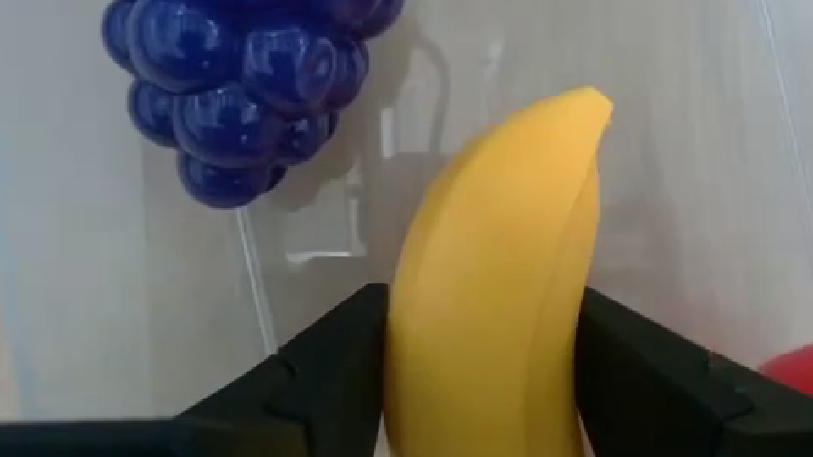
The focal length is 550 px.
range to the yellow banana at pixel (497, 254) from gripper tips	3 centimetres
